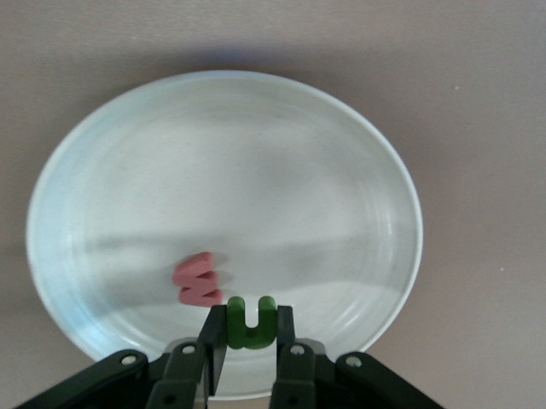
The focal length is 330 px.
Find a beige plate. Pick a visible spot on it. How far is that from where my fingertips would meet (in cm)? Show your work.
Where the fingertips would meet: at (253, 325), depth ~ 16.4 cm
Beige plate: at (257, 170), depth ~ 17.2 cm
Ahead = object depth - fingertip depth = 17.2 - 16.4 = 0.8 cm
Right of the fingertips ~ 0.1 cm
Down from the fingertips ~ -7.8 cm
Distance = sqrt(ahead**2 + right**2 + down**2) = sqrt(0.8**2 + 0.1**2 + (-7.8)**2) = 7.8 cm
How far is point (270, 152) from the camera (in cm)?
16.9
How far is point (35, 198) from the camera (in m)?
0.145
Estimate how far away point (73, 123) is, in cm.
15.7
